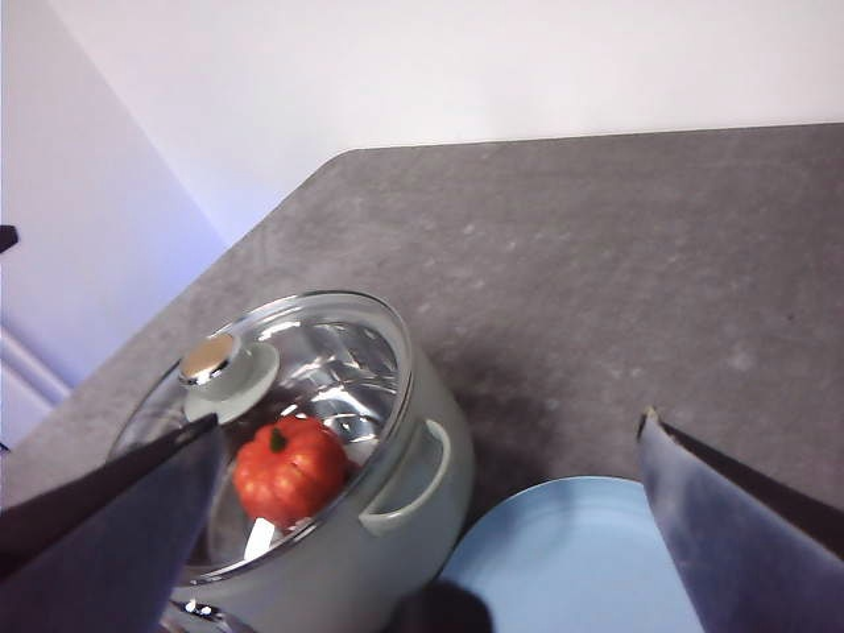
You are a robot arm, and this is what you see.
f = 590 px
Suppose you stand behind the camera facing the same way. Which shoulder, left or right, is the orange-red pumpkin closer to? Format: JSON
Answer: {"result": "left"}
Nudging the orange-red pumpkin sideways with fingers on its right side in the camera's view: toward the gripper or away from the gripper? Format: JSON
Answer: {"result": "away from the gripper"}
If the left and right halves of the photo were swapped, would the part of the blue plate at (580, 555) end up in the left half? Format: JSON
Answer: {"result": "yes"}
